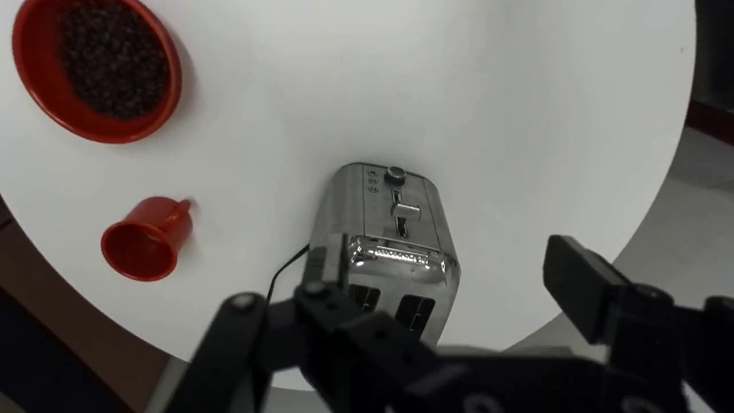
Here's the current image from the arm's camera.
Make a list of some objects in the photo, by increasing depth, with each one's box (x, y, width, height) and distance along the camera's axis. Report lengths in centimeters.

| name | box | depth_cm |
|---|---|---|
| silver toaster | [310, 163, 150, 183] | 39.7 |
| red bowl | [12, 0, 170, 144] | 46.8 |
| dark coffee bean | [58, 0, 111, 120] | 49.2 |
| red mug | [101, 197, 92, 85] | 56.6 |

